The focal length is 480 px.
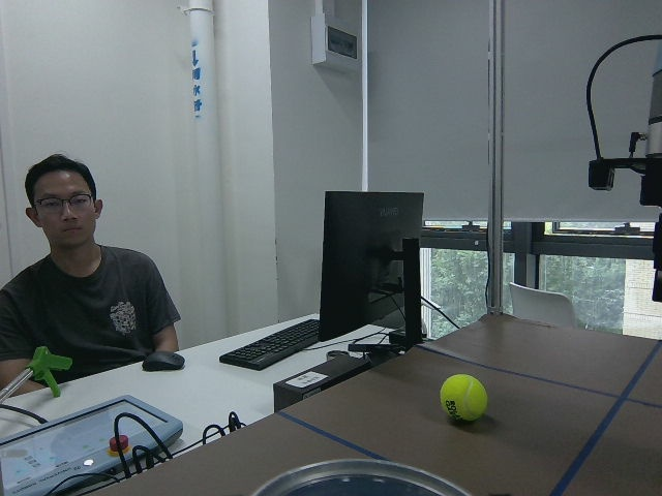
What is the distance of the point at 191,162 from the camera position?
8.472ft

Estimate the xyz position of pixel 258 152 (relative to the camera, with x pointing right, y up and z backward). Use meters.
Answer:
(-0.361, 0.484, -2.377)

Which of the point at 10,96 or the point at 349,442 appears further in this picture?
the point at 10,96

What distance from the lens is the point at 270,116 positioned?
2308 millimetres

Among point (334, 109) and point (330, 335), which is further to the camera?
point (334, 109)

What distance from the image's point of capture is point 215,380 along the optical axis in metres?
1.151

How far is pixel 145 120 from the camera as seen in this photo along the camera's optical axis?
240.1cm

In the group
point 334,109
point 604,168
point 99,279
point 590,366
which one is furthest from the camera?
point 334,109

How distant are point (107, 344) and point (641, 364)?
1.363 meters

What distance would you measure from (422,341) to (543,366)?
320mm

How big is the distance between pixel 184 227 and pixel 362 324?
1.706m

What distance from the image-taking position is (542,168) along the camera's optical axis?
2242 mm

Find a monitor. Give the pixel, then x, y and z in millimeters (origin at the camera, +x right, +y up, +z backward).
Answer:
[370,258], at (94, -21, -1131)

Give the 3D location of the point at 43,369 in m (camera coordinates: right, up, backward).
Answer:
(-0.639, -0.266, -1.065)

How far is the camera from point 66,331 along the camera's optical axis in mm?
1375

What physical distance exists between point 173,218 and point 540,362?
204.7cm

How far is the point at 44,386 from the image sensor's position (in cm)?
114.4

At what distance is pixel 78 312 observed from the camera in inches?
55.00
